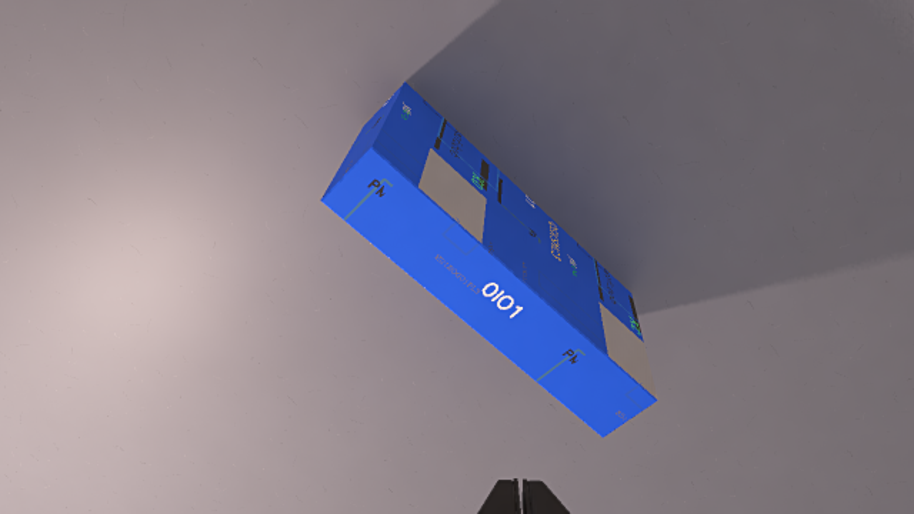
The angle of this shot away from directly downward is 29 degrees.
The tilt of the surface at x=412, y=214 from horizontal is 0 degrees.
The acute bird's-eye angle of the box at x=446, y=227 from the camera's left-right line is 43 degrees.
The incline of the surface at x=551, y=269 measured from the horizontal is 90 degrees.
